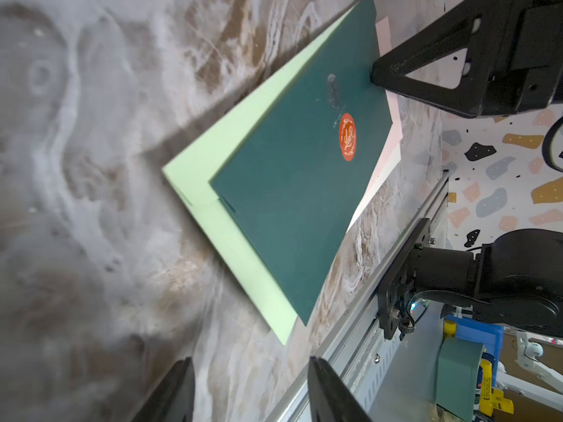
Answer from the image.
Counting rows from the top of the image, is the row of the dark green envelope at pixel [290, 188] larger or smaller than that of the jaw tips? smaller
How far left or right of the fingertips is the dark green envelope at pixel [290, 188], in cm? 2.0 centimetres to the right
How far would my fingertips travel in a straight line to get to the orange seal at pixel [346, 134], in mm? roughly 156 millimetres
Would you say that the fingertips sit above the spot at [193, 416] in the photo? yes
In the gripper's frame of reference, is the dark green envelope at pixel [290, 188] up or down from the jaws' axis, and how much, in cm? 4.6 centimetres up
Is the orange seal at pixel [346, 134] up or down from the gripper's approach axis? up
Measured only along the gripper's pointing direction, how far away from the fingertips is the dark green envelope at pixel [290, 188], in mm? roughly 67 millimetres
